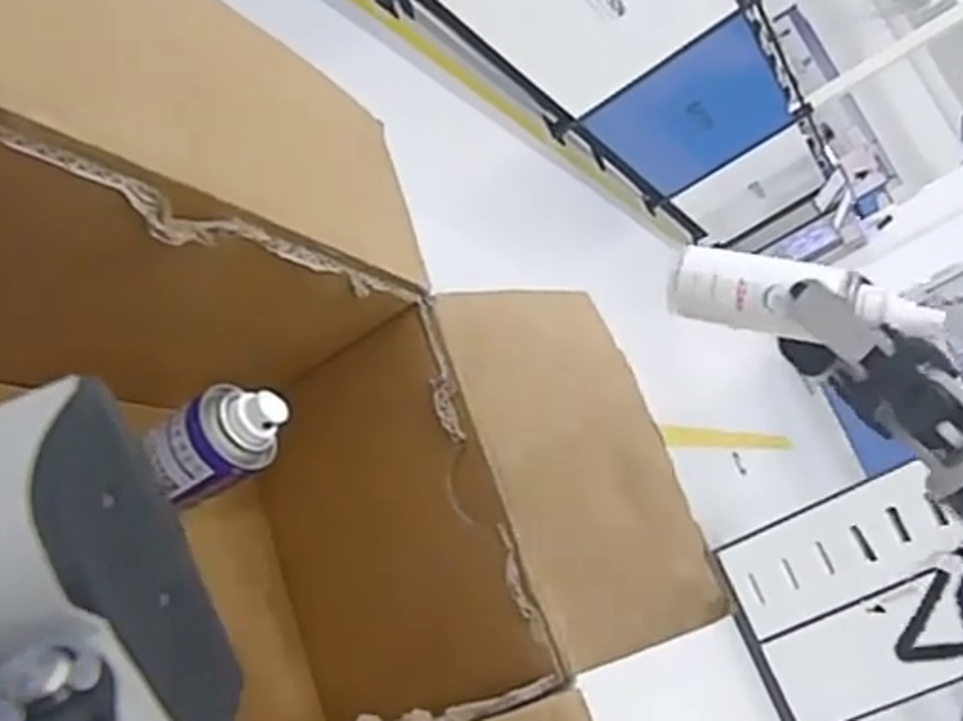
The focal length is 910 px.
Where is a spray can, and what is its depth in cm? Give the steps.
Location: (225, 435)
Edge pixels: (197, 398), (240, 479)
Size in the image = √((240 - 197)² + (479 - 398)²) = 92 px
Physical size ≈ 4.3 cm
Distance = focal length · physical size / size in the image = 910 · 4.3 / 92 = 42.5 cm
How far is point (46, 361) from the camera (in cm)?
42.3
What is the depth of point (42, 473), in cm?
8.9
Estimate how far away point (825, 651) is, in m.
3.106
